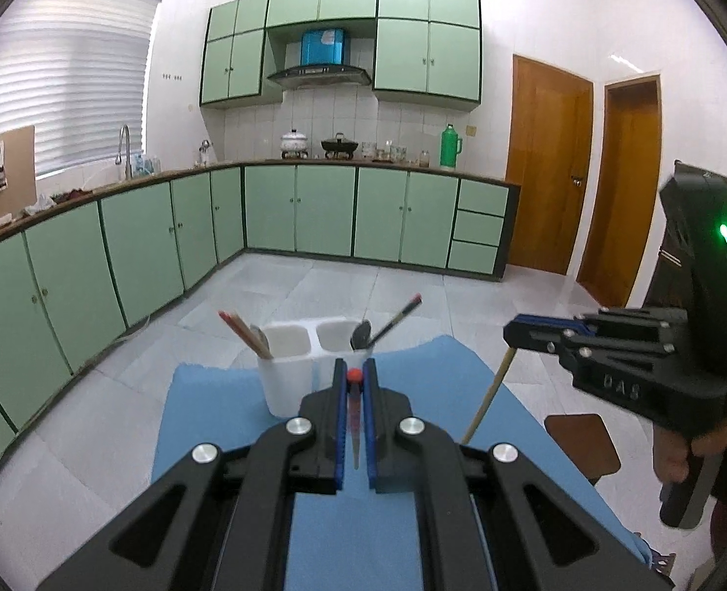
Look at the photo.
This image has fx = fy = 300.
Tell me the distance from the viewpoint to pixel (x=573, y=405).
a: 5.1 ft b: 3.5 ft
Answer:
b: 3.5 ft
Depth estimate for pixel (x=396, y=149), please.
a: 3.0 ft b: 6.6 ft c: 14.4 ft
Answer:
b: 6.6 ft
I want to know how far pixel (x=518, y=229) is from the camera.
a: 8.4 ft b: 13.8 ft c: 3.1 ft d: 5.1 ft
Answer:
a: 8.4 ft
